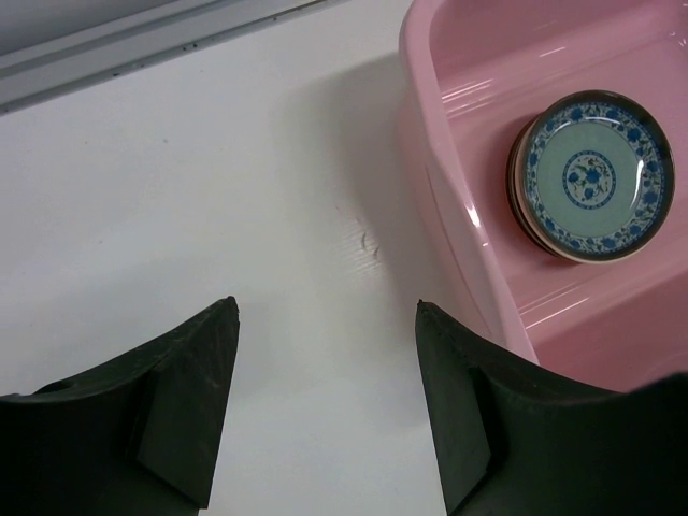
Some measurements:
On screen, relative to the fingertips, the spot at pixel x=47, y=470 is lower.
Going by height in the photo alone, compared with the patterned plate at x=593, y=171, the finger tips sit lower.
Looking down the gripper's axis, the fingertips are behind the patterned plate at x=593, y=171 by 21.7 cm.
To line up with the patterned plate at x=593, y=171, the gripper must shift right.
